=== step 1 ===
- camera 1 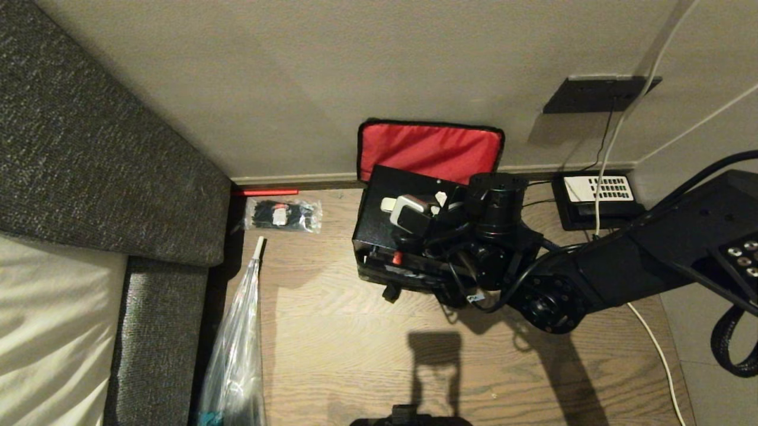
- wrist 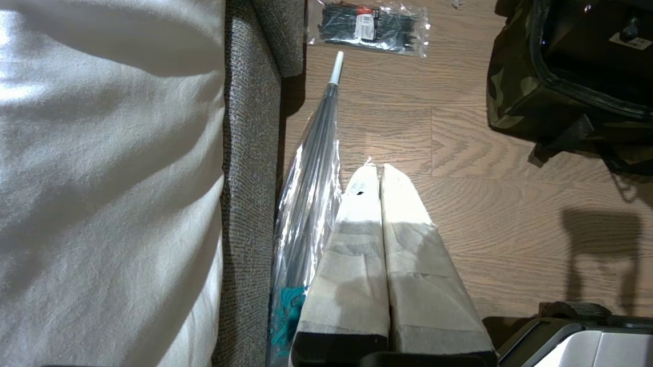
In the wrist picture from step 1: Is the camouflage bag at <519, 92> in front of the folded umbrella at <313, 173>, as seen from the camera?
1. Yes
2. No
1
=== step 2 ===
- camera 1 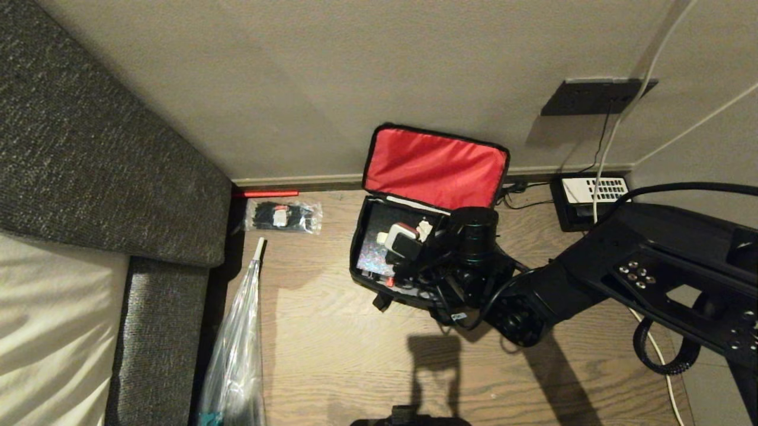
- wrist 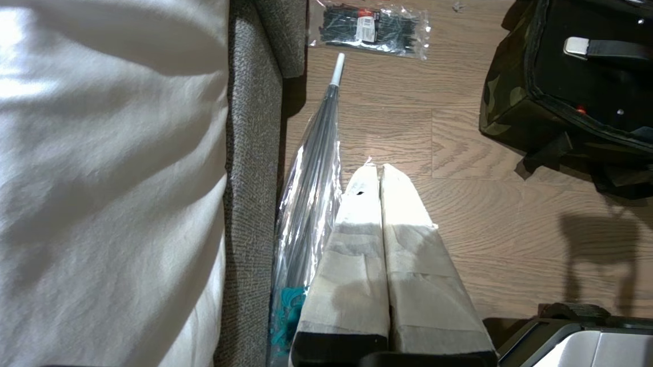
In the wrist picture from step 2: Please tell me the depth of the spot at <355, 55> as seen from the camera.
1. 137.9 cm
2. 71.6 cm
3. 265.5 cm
2
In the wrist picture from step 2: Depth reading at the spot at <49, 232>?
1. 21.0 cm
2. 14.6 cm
2
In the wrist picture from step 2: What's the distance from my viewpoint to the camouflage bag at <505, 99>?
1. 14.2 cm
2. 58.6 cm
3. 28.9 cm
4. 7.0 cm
2
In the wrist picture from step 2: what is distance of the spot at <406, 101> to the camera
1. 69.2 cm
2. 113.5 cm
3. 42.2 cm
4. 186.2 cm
1
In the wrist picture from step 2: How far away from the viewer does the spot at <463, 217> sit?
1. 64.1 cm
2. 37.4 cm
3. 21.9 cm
1
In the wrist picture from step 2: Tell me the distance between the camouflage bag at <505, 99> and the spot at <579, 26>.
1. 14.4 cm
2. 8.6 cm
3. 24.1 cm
1
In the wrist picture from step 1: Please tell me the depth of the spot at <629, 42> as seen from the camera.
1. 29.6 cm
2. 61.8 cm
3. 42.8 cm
3
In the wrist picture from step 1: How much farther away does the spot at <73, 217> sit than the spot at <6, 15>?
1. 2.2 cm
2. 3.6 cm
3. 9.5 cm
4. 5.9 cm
1
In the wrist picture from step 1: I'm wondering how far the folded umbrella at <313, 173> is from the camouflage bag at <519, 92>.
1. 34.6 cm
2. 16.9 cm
1
